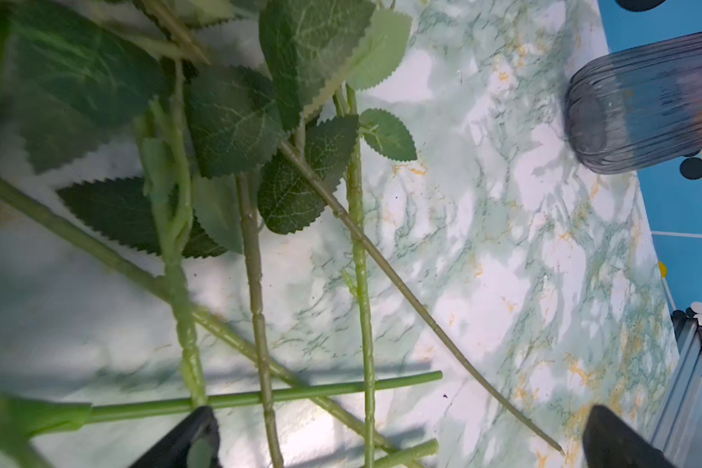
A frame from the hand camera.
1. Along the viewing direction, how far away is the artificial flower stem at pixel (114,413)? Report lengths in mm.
Around 123 mm.
